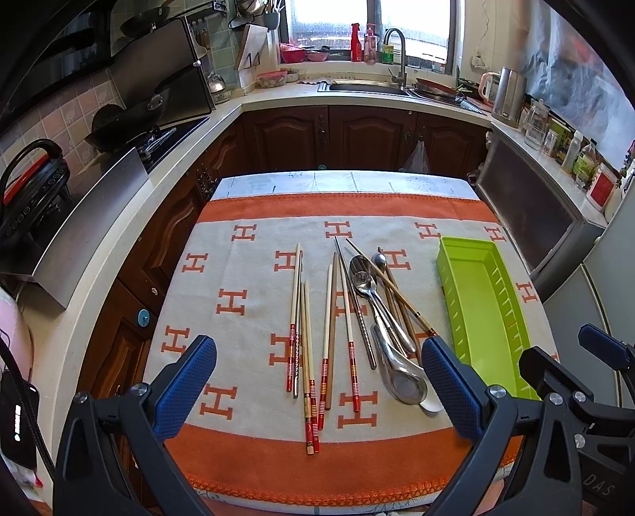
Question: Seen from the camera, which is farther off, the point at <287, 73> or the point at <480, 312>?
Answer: Farther: the point at <287, 73>

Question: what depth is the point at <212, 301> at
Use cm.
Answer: About 35.2 cm from the camera.

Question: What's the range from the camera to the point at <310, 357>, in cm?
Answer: 29.4 cm from the camera.

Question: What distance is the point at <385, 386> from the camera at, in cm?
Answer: Maybe 26.9 cm.

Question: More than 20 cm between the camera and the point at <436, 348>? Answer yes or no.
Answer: No.

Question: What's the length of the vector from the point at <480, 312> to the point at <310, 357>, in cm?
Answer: approx 26.9 cm

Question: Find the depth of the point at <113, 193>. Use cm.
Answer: Looks like 33.8 cm.

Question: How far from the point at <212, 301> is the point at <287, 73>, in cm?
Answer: Roughly 130.1 cm.

